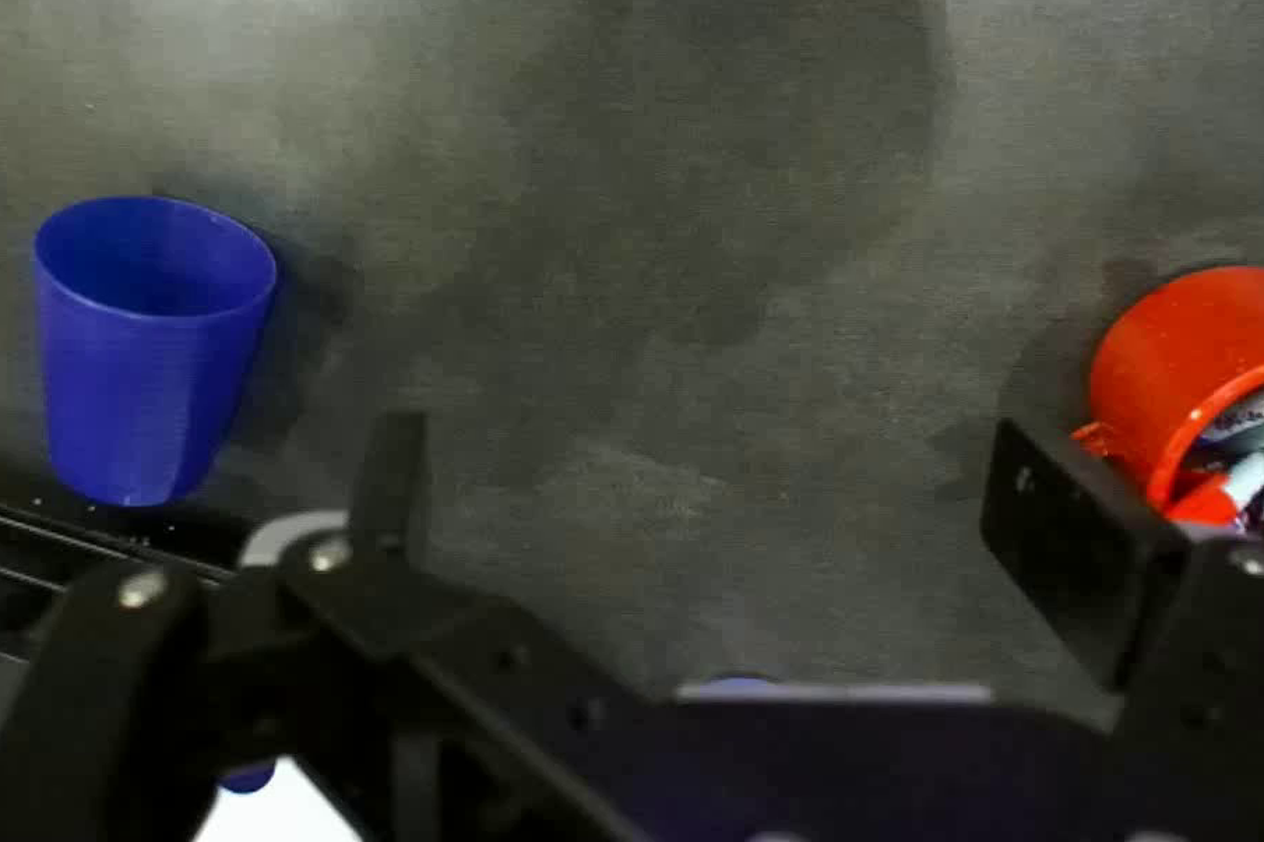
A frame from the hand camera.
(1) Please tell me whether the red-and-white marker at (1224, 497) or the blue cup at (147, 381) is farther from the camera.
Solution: The blue cup
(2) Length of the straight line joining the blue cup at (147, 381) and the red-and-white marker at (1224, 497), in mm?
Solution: 340 millimeters
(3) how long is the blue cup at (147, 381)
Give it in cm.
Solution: 12.2 centimeters
